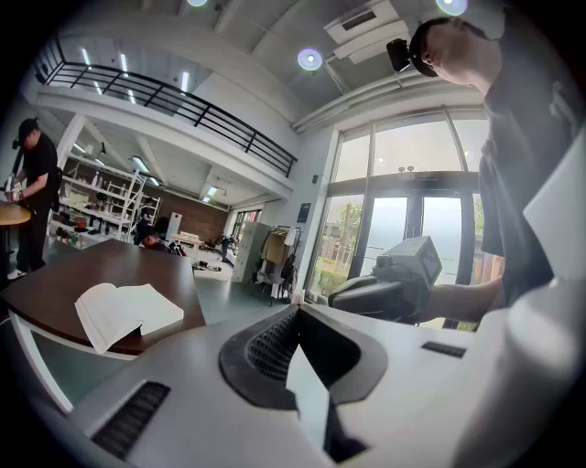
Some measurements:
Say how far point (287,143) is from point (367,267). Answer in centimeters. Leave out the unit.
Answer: 380
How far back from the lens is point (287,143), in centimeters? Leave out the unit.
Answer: 360
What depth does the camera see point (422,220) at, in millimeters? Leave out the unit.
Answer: 1578
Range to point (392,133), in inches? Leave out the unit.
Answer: 85
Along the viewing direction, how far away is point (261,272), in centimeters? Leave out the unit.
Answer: 298
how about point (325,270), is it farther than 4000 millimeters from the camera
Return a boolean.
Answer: false
